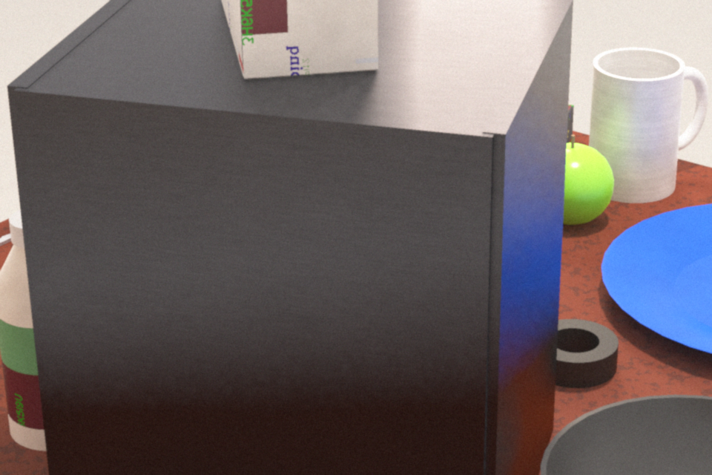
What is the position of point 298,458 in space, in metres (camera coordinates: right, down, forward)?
(-0.029, 0.112, 0.894)

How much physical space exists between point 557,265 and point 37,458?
0.33m

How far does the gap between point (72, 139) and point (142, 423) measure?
0.16 metres

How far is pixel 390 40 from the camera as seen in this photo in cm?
89.8

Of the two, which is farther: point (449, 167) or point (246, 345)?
point (246, 345)

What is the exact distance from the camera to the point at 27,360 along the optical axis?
103.3cm

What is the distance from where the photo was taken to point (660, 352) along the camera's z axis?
1156 mm

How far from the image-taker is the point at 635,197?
135.6 centimetres

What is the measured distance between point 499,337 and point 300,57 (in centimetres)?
16.5

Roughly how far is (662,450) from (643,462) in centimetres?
1.4

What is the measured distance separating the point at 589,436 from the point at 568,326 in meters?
0.15

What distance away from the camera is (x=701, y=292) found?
1.22 m

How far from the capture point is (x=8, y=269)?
1024mm

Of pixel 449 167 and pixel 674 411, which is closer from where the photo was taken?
pixel 449 167

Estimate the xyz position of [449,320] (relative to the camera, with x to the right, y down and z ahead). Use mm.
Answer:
(44, 40, 834)

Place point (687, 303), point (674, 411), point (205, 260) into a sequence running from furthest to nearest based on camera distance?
point (687, 303) > point (674, 411) > point (205, 260)

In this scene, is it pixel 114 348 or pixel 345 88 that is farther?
pixel 114 348

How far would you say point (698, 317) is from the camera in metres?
1.19

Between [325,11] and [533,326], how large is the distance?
8.45 inches

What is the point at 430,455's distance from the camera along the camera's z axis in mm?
871

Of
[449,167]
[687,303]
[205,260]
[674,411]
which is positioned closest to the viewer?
[449,167]

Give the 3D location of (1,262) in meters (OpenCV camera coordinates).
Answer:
(-0.259, 0.018, 1.282)

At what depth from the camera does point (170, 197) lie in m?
0.84
